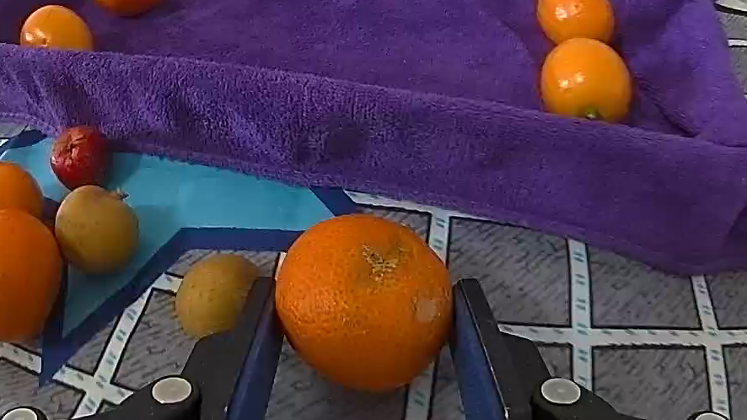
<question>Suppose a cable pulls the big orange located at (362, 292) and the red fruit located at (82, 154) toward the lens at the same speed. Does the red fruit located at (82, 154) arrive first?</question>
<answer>No.</answer>
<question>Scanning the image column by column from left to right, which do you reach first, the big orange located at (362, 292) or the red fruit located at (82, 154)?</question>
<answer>The red fruit.</answer>
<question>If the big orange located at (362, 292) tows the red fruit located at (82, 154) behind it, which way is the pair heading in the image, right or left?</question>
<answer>Right.</answer>
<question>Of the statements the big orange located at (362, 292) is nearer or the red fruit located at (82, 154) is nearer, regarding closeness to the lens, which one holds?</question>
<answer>The big orange is nearer.</answer>
